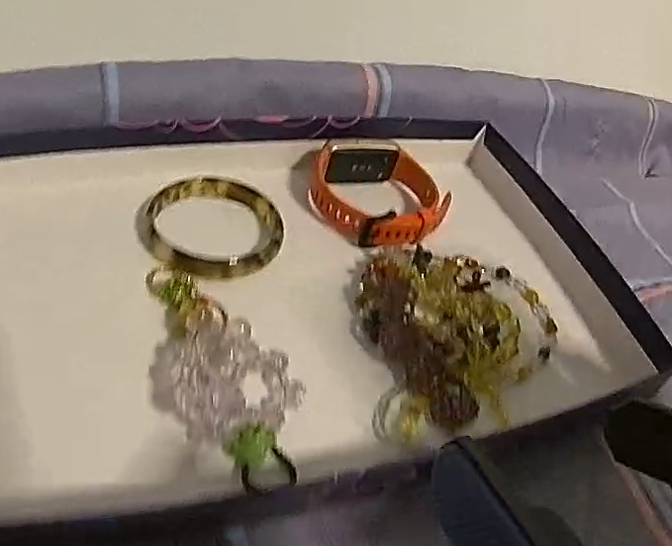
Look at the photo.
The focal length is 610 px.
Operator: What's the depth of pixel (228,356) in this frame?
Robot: 222 mm
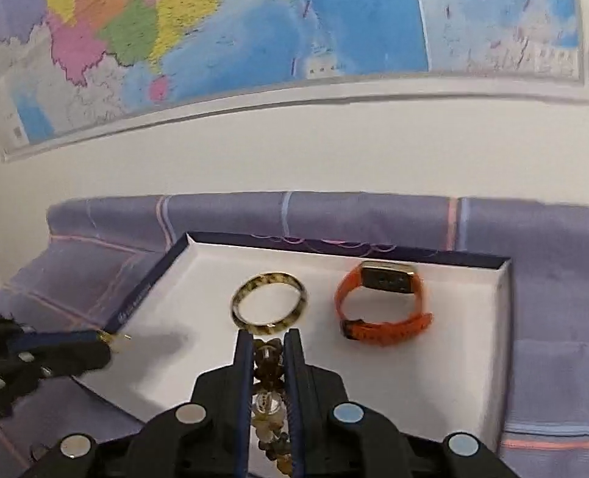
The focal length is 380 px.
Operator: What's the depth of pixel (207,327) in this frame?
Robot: 298 mm
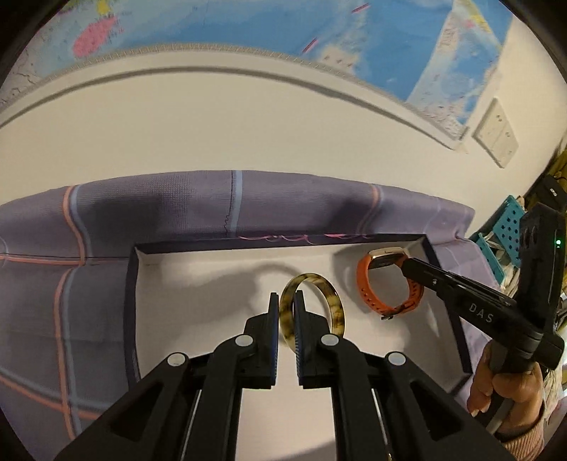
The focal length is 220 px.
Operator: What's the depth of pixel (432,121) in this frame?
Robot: 184 mm
